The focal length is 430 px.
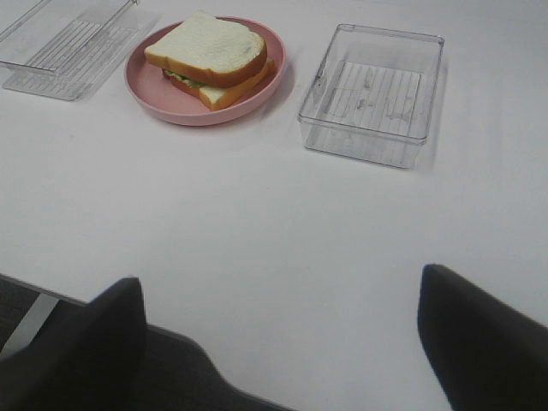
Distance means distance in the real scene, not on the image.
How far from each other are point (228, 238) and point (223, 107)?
0.600 feet

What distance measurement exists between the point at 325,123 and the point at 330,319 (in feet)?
0.640

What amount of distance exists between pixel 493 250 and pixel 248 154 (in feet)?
0.863

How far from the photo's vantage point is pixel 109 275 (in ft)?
1.298

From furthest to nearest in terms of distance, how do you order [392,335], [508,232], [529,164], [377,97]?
1. [377,97]
2. [529,164]
3. [508,232]
4. [392,335]

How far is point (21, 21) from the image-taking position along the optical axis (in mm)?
607

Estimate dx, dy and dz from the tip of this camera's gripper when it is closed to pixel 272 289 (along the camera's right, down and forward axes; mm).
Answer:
(-1, 57, 258)

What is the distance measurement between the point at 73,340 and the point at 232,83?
0.447 metres

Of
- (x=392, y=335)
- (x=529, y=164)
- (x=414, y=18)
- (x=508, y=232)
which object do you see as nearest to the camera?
(x=392, y=335)

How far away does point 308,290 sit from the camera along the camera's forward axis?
37.6 centimetres

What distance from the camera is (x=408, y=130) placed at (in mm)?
492

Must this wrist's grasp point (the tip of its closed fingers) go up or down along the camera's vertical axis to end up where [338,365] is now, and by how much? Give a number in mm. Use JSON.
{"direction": "down", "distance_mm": 106}

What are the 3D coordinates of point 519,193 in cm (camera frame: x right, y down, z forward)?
(24.5, 0.3, 43.1)

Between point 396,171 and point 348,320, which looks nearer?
point 348,320

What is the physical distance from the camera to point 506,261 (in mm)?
385

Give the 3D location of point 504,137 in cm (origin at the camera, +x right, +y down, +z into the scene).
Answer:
(25.6, -5.8, 47.9)

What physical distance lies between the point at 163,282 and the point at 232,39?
0.305 m

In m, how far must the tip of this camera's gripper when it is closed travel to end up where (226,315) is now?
0.261

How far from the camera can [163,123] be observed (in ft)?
1.701

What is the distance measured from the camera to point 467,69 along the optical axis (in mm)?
556

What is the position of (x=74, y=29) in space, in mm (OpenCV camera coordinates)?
(-305, -247, 664)

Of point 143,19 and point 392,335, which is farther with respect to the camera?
point 143,19

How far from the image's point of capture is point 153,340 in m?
0.359

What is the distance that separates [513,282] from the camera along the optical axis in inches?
14.69

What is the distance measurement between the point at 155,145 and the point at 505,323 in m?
0.457

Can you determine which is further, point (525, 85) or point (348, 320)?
point (525, 85)

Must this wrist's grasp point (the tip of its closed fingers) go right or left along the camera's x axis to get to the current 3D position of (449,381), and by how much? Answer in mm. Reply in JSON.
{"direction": "right", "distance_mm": 42}
